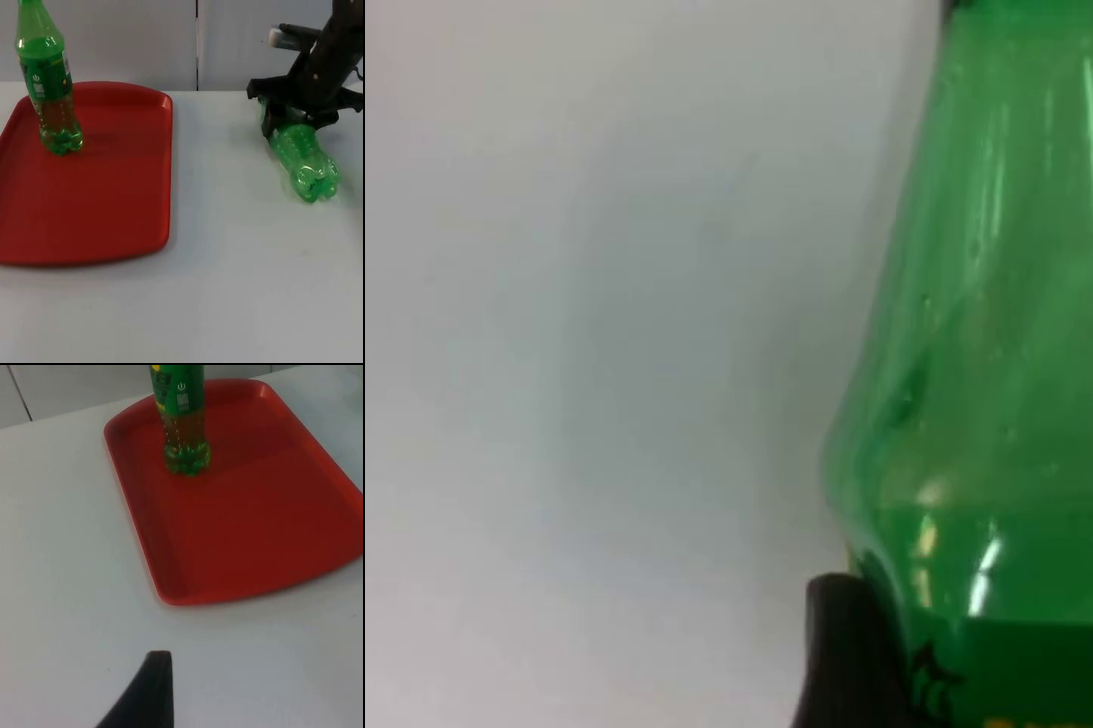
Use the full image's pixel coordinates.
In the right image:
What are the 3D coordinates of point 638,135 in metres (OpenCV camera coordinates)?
(-0.016, -0.040, 0.161)

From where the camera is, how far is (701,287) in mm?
159

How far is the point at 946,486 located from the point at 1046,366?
0.024 m

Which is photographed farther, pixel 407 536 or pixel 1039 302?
pixel 407 536

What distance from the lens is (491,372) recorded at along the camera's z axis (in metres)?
0.168

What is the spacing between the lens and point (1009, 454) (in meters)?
0.145

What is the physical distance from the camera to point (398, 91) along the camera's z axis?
171 mm

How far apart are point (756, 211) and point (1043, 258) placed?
1.82 inches

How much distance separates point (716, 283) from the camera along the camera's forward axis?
0.159m

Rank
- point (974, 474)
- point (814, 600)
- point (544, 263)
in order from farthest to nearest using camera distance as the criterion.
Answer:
point (544, 263), point (974, 474), point (814, 600)

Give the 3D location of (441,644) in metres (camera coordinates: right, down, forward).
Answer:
(-0.054, 0.053, 0.170)

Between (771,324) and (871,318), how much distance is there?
17 mm

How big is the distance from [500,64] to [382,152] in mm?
28

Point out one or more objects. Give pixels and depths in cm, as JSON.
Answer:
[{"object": "bottle", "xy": [1035, 349], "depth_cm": 14.7}]

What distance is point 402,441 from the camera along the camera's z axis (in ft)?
0.563

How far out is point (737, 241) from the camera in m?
0.158

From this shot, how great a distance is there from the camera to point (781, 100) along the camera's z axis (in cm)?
15.6

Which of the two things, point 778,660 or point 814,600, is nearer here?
point 814,600
